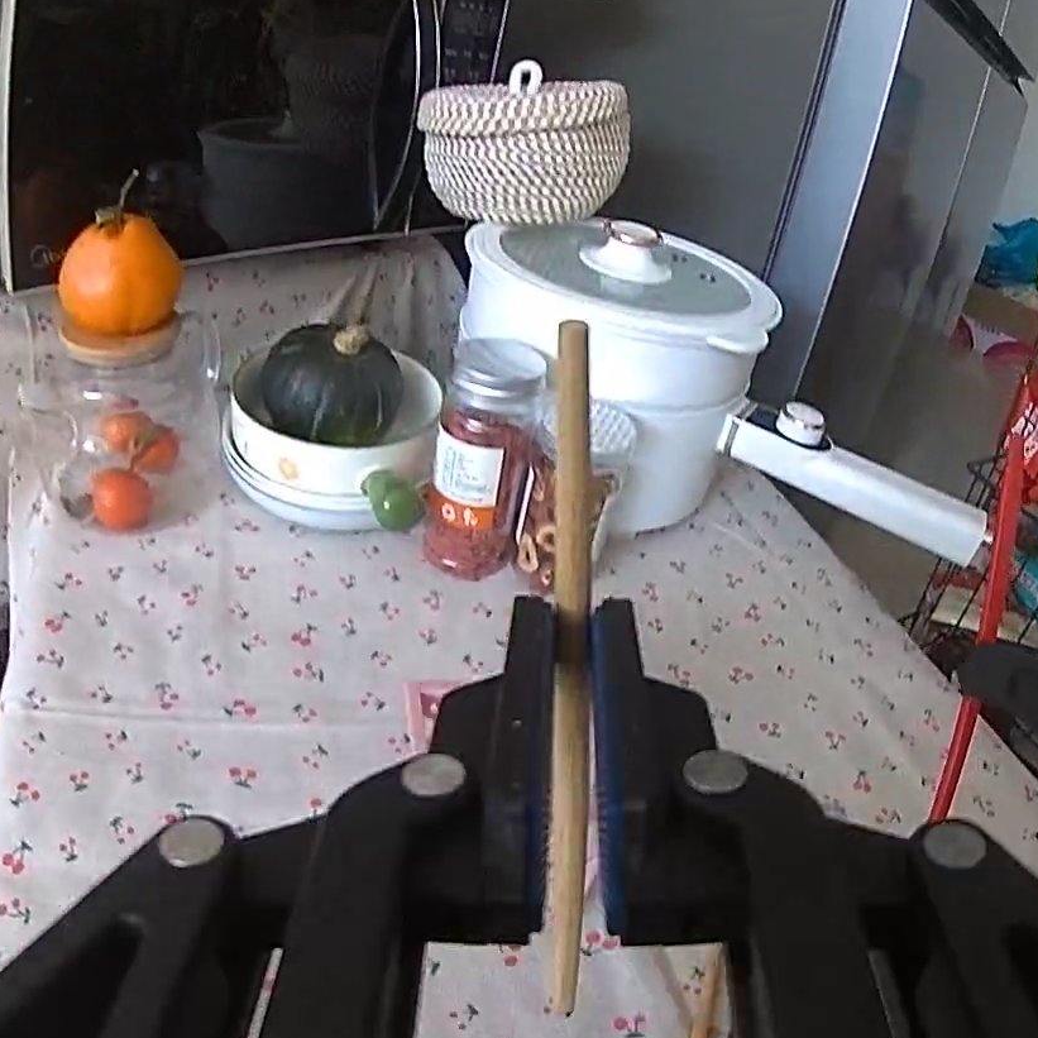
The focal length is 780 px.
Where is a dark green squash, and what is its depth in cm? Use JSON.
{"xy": [330, 384], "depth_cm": 48.9}
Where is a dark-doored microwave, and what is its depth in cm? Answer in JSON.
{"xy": [226, 113], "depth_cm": 51.9}
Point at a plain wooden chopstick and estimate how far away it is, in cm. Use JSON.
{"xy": [570, 543], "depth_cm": 13.1}
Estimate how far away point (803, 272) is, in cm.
72.7
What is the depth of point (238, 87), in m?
0.51
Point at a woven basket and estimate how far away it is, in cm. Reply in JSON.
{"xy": [526, 151], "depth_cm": 53.4}
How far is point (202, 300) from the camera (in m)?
0.61
